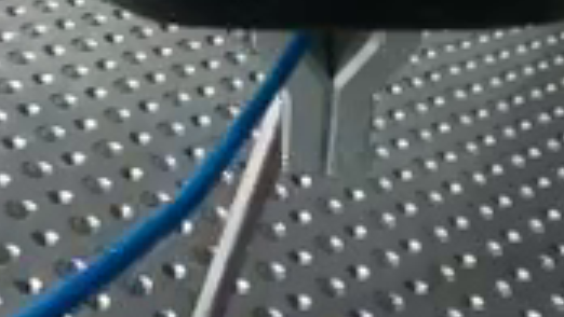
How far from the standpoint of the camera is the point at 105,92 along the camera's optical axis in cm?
36.2

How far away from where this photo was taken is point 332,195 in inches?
13.92

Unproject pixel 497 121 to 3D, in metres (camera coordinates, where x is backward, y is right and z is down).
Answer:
(-0.430, 0.093, -0.016)

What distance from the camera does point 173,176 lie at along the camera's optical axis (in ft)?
1.103

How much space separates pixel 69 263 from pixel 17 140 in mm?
58

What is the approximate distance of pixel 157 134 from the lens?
352mm

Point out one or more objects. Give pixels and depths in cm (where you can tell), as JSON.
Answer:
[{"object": "upright post", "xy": [235, 244], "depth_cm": 25.0}, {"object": "blue cable", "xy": [89, 276]}]

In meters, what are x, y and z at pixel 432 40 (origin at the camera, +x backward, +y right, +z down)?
(-0.473, 0.072, -0.057)

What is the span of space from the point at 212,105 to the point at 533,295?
13.5 cm

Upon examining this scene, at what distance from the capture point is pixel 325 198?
0.352 m

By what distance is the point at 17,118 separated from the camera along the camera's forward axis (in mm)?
335

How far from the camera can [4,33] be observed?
1.223 ft

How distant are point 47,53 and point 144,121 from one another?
49 mm

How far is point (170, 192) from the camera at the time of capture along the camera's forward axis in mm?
329

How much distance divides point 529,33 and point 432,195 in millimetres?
172
